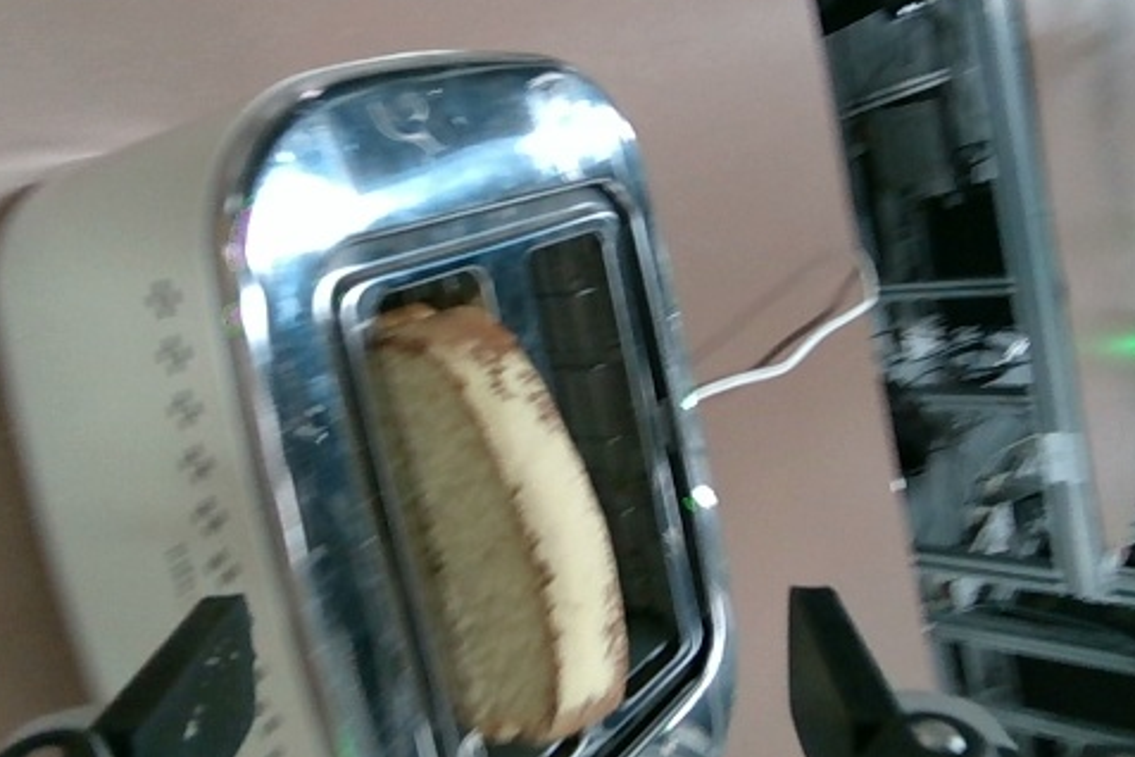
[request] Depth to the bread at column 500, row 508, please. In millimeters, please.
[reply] 201 mm from the camera.
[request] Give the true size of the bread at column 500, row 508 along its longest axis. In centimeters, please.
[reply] About 9.9 cm.
